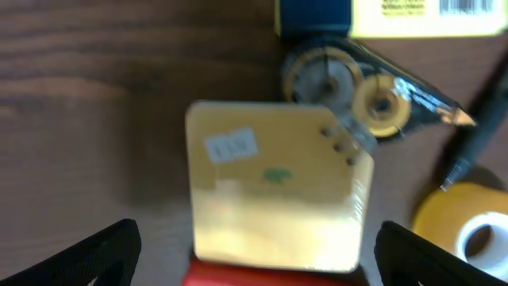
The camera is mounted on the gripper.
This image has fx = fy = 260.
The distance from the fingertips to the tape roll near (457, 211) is 10 centimeters.
